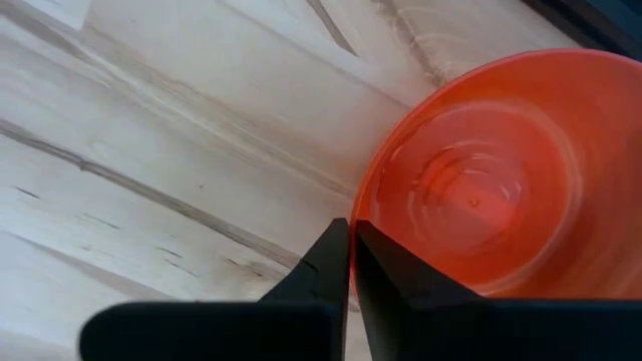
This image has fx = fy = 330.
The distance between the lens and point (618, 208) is 0.125 m.
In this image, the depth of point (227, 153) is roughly 0.133 m.
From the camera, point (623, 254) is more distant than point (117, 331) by 0.091 m.
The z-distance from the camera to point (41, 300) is 0.141 m.
